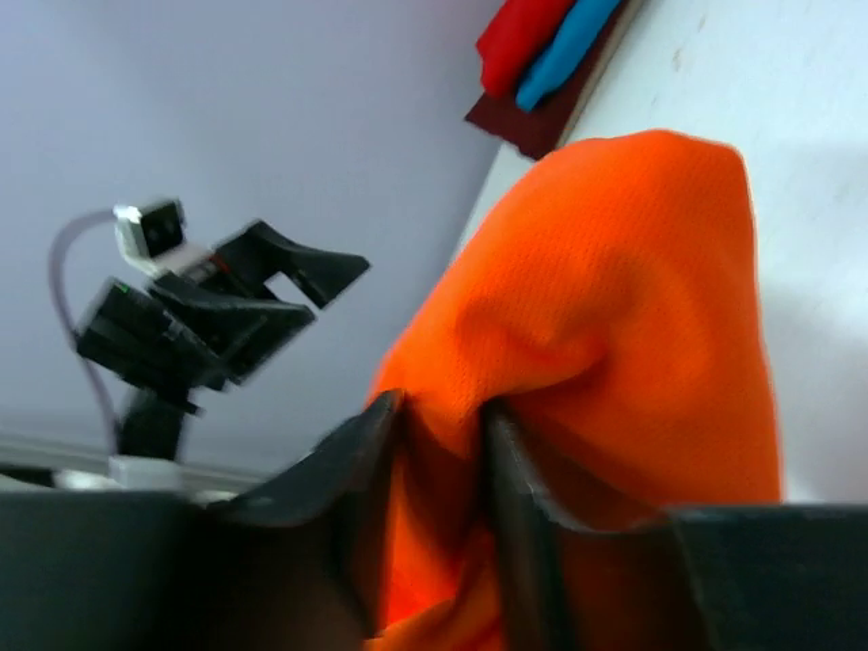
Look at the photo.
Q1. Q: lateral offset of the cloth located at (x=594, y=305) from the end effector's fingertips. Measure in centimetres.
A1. right 3.6 centimetres

